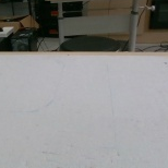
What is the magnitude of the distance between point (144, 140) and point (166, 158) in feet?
0.088

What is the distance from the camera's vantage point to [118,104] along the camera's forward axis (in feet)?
0.966

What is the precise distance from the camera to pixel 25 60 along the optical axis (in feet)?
1.408

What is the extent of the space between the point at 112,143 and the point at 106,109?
5.9 cm

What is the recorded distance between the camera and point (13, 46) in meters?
1.782

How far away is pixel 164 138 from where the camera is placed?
0.240 metres

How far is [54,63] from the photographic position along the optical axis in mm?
413

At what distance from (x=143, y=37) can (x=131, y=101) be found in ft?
8.162

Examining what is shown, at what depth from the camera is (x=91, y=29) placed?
6.541ft

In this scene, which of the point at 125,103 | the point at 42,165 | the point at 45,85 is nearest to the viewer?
the point at 42,165

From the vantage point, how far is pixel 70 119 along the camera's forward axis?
264 millimetres

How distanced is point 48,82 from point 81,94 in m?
0.061

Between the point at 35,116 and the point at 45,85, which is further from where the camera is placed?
the point at 45,85

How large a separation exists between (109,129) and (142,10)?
2.446 m

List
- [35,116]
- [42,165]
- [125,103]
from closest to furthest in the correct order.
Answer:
1. [42,165]
2. [35,116]
3. [125,103]

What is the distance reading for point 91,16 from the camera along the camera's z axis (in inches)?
76.40

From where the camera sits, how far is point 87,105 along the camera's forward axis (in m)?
0.292

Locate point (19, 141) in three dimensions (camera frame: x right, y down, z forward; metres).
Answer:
(-0.064, 0.057, 0.229)

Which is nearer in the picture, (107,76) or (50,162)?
(50,162)

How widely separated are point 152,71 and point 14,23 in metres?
2.428

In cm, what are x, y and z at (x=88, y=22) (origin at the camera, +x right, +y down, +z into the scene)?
(3.4, -50.3, 195.6)

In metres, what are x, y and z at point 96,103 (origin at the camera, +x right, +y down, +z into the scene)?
(0.014, 0.023, 0.297)

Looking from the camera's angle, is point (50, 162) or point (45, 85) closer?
point (50, 162)
